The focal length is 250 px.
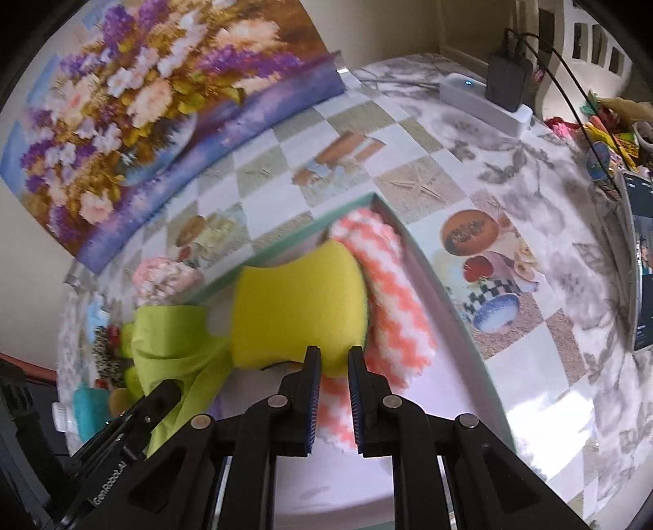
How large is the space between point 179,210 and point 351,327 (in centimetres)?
31.9

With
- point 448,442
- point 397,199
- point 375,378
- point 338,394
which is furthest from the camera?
point 397,199

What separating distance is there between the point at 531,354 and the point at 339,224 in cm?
17.6

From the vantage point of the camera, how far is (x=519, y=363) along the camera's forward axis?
140mm

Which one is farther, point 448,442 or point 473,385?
point 473,385

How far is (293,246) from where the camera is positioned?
213 mm

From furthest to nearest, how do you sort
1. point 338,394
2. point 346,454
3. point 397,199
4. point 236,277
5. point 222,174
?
point 222,174 → point 236,277 → point 397,199 → point 346,454 → point 338,394

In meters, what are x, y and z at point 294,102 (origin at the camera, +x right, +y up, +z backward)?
(-0.051, 0.257, -0.275)

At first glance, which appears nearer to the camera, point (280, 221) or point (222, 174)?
point (280, 221)

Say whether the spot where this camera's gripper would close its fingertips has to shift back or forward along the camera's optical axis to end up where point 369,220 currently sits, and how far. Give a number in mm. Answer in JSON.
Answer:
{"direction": "forward", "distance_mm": 34}

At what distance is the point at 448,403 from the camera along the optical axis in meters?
0.147

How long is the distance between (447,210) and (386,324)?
0.398ft

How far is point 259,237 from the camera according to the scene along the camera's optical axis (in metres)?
0.238

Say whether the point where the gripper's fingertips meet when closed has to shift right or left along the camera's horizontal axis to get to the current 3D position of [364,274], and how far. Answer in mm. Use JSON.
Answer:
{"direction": "right", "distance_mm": 20}

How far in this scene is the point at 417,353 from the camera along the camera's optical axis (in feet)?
0.414

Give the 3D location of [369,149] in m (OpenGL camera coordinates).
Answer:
(0.041, 0.143, -0.231)

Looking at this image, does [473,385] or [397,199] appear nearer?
[473,385]

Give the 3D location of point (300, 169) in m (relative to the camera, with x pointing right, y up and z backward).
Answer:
(-0.033, 0.127, -0.249)

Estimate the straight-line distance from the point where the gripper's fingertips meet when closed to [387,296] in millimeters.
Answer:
46

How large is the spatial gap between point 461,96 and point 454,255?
0.209 meters

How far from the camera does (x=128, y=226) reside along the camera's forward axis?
1.072 ft

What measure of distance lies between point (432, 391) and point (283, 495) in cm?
15.3

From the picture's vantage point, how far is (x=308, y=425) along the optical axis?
0.073 meters

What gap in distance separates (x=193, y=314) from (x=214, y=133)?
0.867ft

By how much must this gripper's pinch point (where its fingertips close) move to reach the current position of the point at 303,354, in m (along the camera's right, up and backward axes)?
(-0.016, 0.000, -0.004)

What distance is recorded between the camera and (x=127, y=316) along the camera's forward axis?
283mm

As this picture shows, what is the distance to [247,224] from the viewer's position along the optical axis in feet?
0.815
